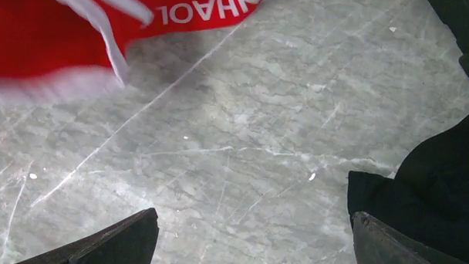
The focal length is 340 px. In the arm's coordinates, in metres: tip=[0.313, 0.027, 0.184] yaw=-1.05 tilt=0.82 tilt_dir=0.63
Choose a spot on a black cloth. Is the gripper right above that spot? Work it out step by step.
Black cloth: at (464, 198)
Where the gripper would land: (280, 187)
Error right in the image ~ 0.137 m
Error up in the image ~ -0.001 m
Image right, in the arm's axes = (cos(yaw), sin(yaw)) = (cos(-1.05), sin(-1.05)) = (0.498, -0.867)
Image up, in the arm's axes = (-sin(yaw), cos(yaw)) = (0.867, 0.498)
Move = error right * image right + error up * image up = 0.137 * (0.498, -0.867) + (-0.001) * (0.867, 0.498) = (0.067, -0.119) m
Goal = tip + move = (0.313, 0.027) + (0.067, -0.119) = (0.380, -0.092) m
Length of the move = sqrt(0.067**2 + (-0.119)**2) = 0.137 m
Lined up (within 0.02 m)? 0.137 >= 0.02, so no
